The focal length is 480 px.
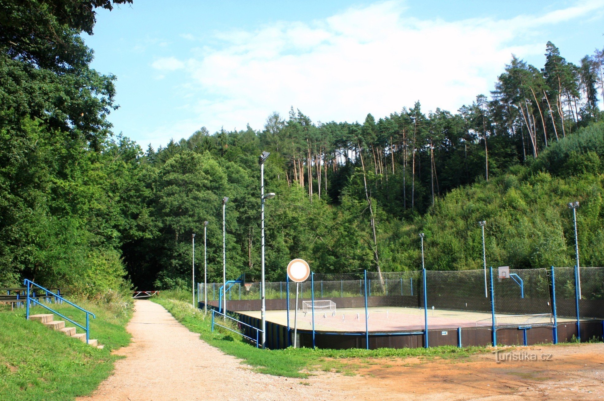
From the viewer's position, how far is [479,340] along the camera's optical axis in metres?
15.6

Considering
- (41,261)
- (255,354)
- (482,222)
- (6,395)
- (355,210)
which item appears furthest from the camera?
(355,210)

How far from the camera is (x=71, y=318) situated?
54.7 feet

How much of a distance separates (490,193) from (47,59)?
48.0m

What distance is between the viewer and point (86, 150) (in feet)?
123

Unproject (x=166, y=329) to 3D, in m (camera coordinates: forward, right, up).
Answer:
(21.51, -6.11, -5.80)

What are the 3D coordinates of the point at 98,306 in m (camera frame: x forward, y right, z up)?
(23.32, -9.99, -5.21)

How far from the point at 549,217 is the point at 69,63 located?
3867cm

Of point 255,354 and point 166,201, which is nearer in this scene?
point 255,354

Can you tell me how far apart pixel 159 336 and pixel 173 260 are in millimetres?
37616

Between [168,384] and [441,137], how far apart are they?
74.6m

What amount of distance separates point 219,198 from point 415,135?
3444cm

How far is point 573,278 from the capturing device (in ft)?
67.0

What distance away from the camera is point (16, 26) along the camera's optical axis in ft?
30.4

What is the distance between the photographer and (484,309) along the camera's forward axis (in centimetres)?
2571

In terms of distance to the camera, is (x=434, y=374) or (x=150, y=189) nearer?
(x=434, y=374)

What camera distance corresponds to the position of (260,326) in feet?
68.4

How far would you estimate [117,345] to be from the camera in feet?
48.8

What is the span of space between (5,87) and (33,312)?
855 centimetres

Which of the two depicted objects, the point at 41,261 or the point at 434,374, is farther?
the point at 41,261

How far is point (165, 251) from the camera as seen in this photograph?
57.8m

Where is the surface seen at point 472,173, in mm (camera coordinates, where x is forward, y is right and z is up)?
(70878, 25459, 4036)

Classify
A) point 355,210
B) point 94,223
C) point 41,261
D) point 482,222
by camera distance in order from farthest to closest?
point 355,210 > point 94,223 > point 482,222 > point 41,261
